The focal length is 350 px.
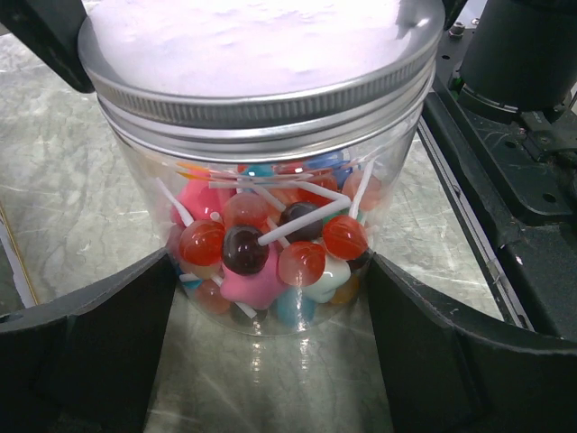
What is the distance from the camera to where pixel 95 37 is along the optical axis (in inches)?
3.03

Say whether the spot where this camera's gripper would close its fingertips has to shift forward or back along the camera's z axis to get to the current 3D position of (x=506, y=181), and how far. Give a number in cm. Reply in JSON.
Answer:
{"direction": "forward", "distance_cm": 2.7}

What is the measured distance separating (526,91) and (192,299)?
20.6 cm

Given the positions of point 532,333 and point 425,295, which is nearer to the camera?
point 532,333

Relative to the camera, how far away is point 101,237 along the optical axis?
6.46 inches

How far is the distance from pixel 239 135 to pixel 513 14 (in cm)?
18.9

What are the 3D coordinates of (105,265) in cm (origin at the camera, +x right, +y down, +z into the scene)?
(-8.0, 2.1, 15.4)

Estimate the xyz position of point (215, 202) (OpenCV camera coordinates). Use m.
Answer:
(-0.018, -0.004, 0.088)

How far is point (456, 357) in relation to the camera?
0.071 meters

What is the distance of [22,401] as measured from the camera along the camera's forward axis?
2.54 inches

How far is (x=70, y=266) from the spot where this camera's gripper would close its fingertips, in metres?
0.090

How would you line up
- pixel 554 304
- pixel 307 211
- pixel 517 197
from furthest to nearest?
pixel 517 197 > pixel 554 304 > pixel 307 211

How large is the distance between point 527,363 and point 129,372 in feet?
0.328

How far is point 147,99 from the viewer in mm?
65

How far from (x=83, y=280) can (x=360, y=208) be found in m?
0.122

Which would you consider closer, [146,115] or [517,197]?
[146,115]

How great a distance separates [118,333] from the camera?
0.315 feet

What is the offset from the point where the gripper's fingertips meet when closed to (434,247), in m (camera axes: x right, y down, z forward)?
(0.074, -0.004, 0.013)

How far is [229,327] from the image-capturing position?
134 mm

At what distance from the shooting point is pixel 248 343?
0.438 feet

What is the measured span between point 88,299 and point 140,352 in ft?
0.100

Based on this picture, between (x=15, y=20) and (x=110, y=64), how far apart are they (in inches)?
0.67

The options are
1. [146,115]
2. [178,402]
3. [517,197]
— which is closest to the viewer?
[146,115]

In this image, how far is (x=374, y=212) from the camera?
110 mm

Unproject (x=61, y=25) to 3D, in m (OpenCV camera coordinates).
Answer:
(-0.047, -0.041, 0.073)

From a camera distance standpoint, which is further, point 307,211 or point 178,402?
point 178,402

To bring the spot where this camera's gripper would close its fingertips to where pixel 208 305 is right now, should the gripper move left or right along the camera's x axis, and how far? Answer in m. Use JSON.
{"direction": "left", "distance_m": 0.023}
